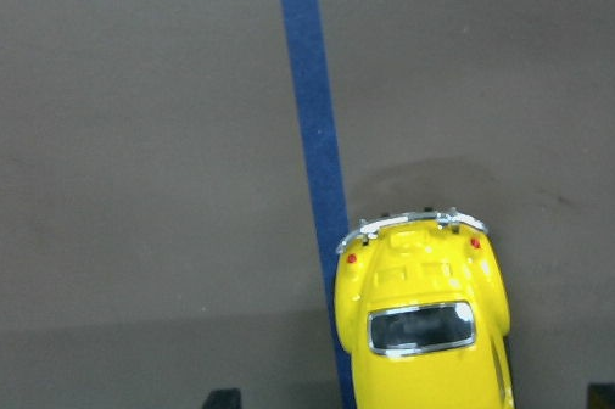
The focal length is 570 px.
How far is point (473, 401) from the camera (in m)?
0.134
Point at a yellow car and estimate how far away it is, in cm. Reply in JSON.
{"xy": [421, 311], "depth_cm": 13.5}
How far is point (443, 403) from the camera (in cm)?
13.3
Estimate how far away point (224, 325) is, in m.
0.179
